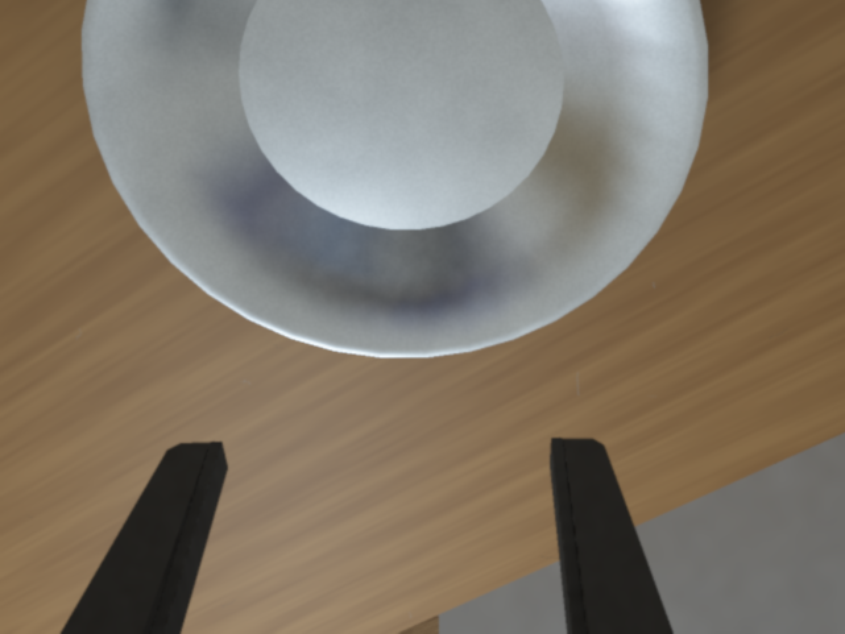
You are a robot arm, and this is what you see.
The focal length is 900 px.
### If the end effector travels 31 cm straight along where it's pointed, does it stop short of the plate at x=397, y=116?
no

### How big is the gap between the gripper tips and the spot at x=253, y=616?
27.2 cm

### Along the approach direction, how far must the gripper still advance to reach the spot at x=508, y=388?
13.8 cm

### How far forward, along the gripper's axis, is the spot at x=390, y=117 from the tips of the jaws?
13.6 cm

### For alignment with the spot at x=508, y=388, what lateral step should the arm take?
right 2.3 cm

